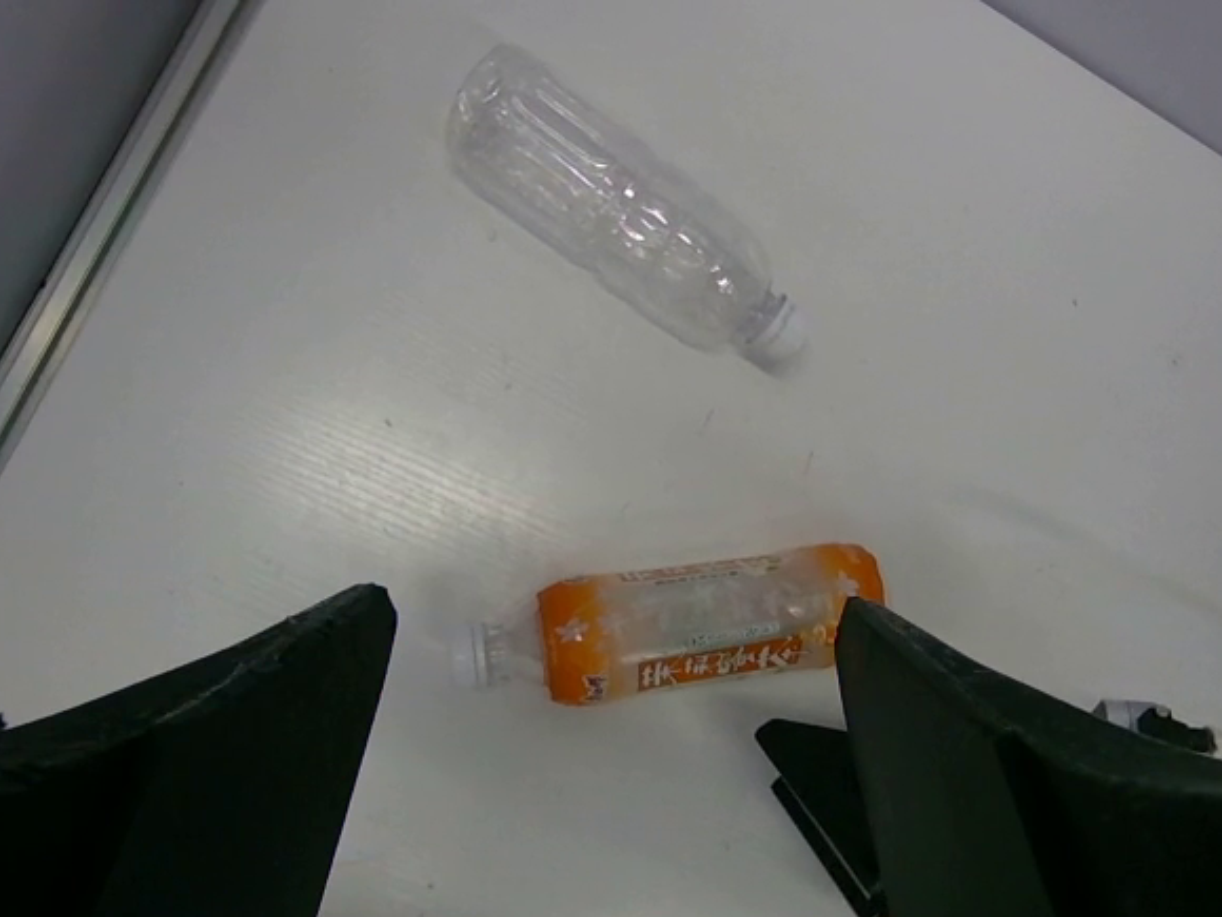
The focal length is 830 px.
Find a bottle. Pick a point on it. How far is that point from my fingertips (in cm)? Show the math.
Where the fingertips would meet: pixel (611, 606), depth ~ 14.9 cm
Bottle: pixel (534, 148), depth ~ 41.0 cm
Forward = object depth - fingertip depth = 41.0 - 14.9 = 26.1 cm
Right of the fingertips ~ -4.9 cm
Down from the fingertips ~ -19.8 cm
Distance = sqrt(forward**2 + right**2 + down**2) = sqrt(26.1**2 + (-4.9)**2 + (-19.8)**2) = 33.1 cm
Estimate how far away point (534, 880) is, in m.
0.431
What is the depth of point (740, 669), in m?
0.408
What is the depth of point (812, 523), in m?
0.469
